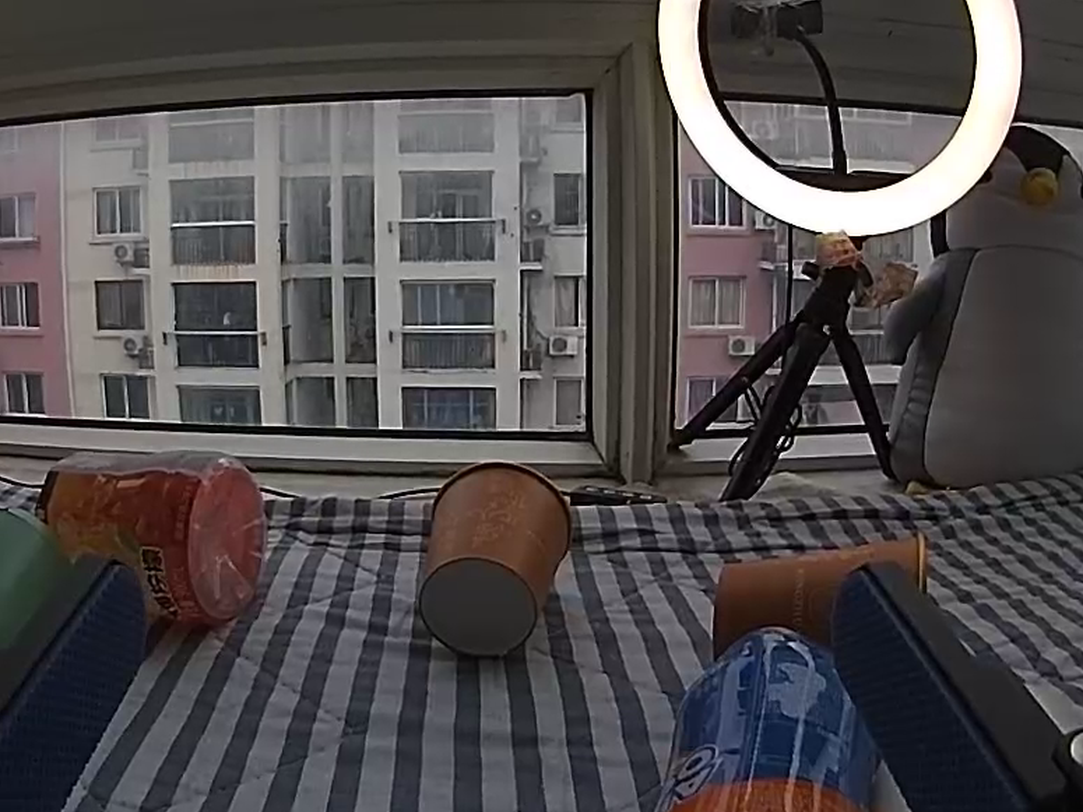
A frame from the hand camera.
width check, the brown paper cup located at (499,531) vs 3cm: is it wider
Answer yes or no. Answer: yes
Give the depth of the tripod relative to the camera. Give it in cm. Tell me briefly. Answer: Roughly 58.1cm.
